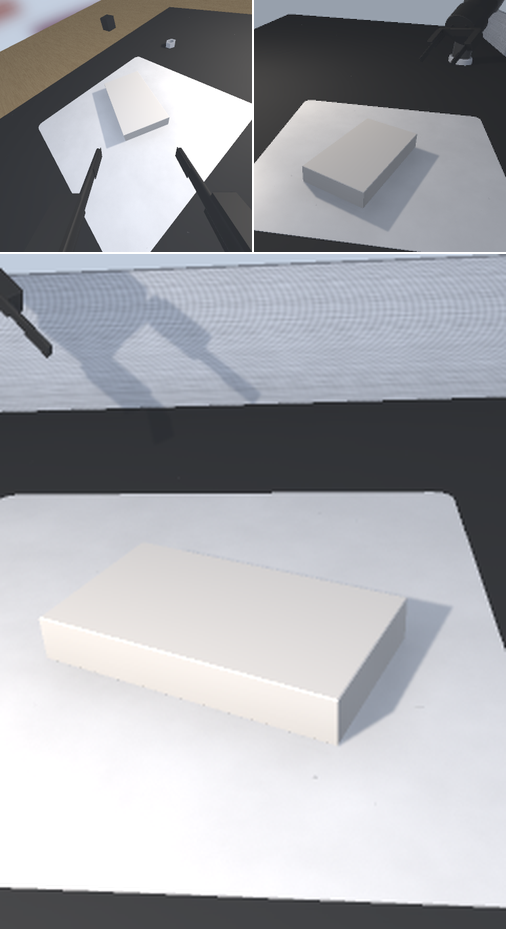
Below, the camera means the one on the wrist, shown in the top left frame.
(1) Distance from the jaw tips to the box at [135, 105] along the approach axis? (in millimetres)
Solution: 201
